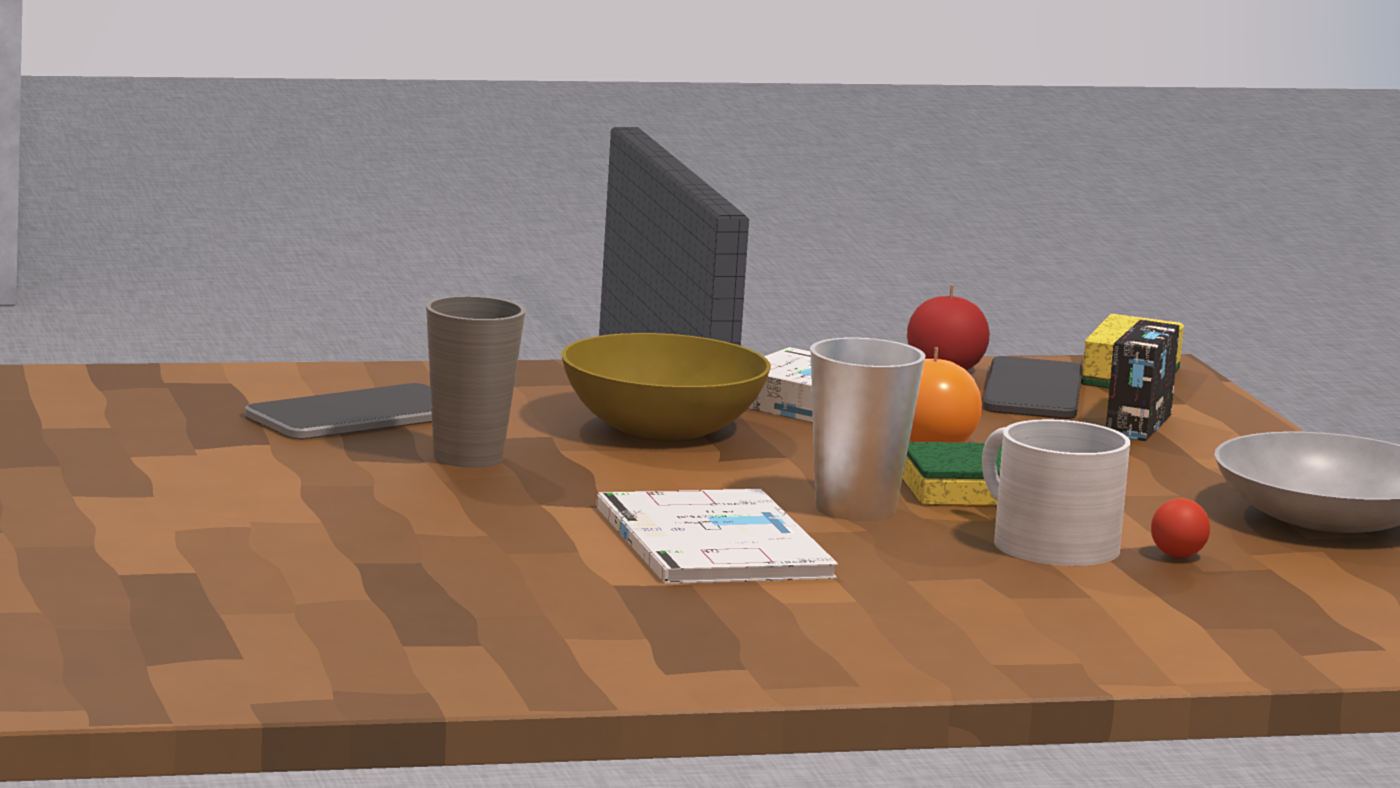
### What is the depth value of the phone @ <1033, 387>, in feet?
11 feet

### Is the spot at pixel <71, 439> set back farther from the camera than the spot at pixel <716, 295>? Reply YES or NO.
NO

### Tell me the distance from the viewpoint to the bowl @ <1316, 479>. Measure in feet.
10 feet

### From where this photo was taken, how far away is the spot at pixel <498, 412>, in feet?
10 feet

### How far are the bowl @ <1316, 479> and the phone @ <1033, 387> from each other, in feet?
1 foot

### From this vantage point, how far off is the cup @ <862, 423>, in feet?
9 feet

